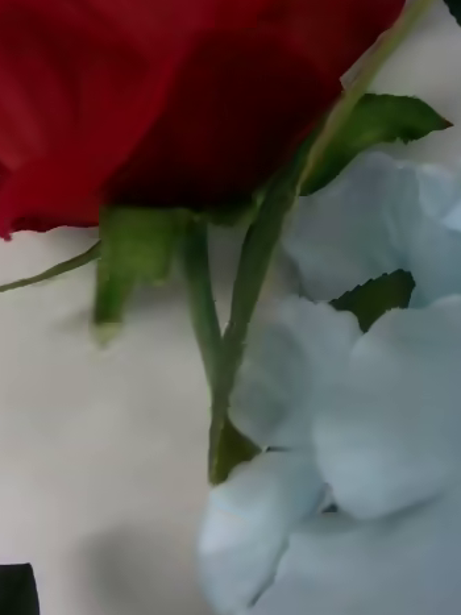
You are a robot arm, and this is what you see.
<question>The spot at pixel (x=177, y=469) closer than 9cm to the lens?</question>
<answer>No</answer>
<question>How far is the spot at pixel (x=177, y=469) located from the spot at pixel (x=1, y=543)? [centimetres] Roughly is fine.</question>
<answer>The vector from the spot at pixel (x=177, y=469) to the spot at pixel (x=1, y=543) has a length of 5cm.</answer>
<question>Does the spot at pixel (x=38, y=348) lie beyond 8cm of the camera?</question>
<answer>Yes</answer>
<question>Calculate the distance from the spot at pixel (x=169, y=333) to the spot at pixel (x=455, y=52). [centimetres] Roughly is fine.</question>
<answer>Going straight from the spot at pixel (x=169, y=333) to the spot at pixel (x=455, y=52) covers 10cm.</answer>
